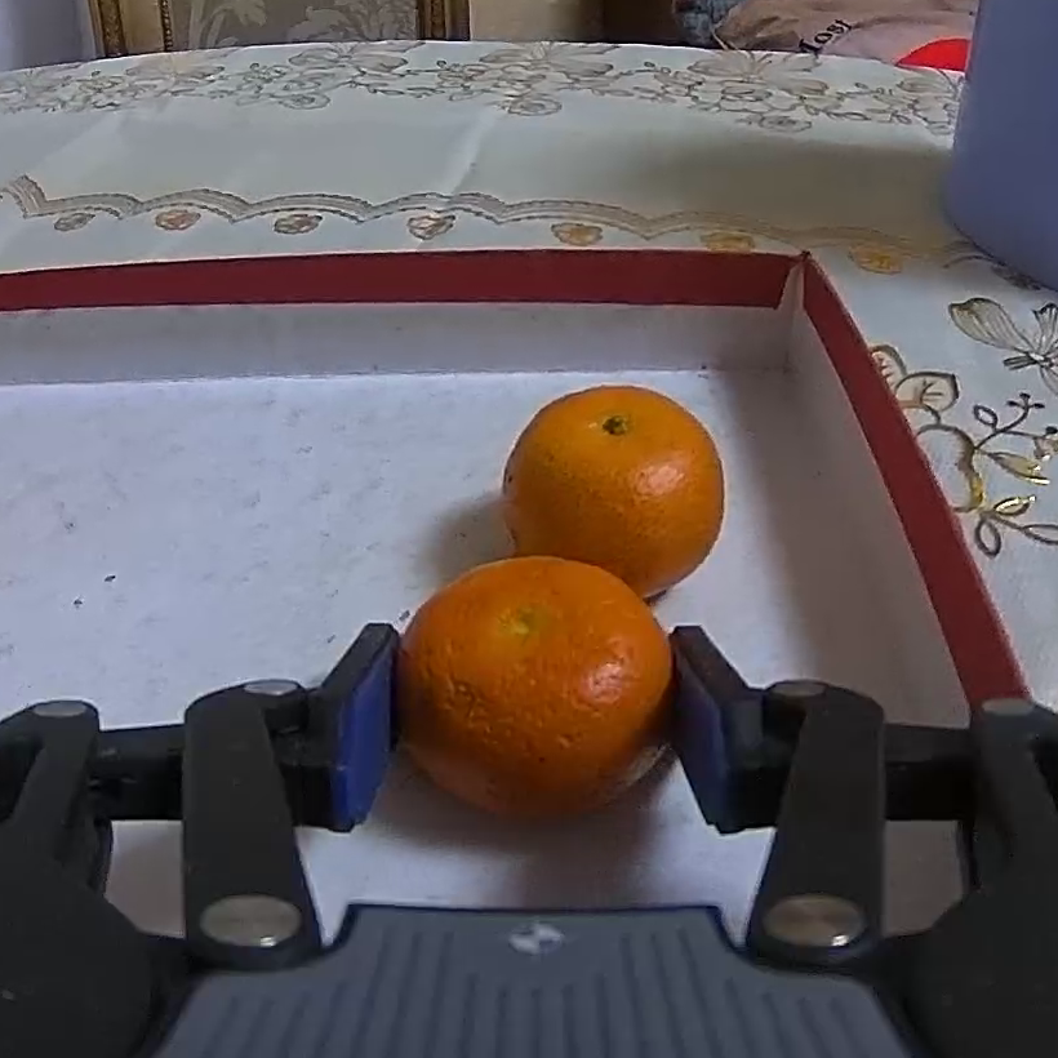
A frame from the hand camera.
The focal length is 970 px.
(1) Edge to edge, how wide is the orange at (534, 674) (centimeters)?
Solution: Around 3.7 cm.
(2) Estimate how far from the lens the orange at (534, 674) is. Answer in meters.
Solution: Around 0.124 m.
